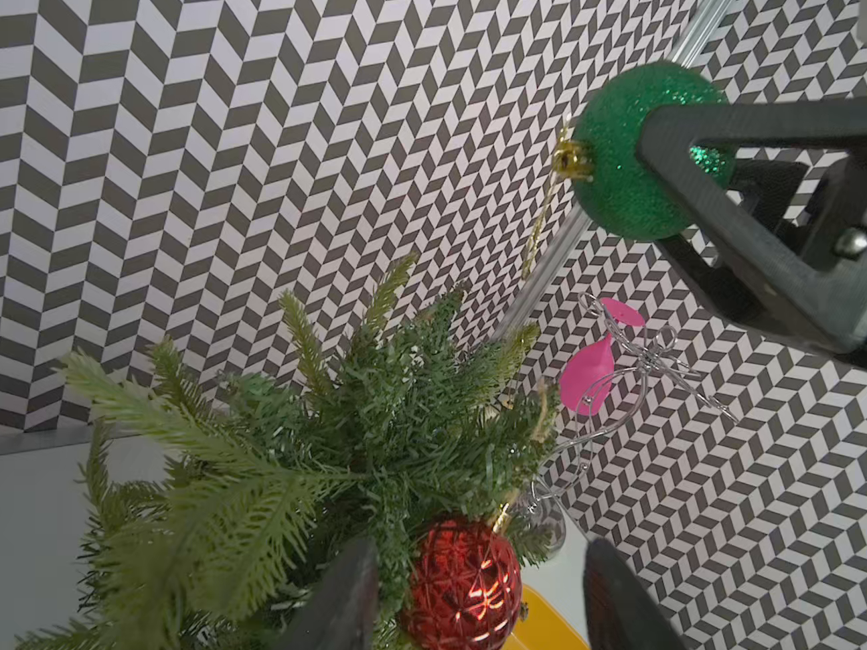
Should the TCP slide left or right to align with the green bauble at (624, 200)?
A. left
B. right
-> B. right
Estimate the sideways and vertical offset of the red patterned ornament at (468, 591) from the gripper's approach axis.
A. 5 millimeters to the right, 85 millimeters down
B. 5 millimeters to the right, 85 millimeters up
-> A. 5 millimeters to the right, 85 millimeters down
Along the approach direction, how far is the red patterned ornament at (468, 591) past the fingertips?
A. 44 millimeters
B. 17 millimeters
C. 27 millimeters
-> A. 44 millimeters
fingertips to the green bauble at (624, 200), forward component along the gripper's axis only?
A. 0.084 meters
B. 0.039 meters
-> A. 0.084 meters
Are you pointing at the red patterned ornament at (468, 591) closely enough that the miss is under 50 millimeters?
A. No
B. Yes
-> A. No
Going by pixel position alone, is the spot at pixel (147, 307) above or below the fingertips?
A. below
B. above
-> B. above
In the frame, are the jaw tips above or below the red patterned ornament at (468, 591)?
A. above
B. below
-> A. above
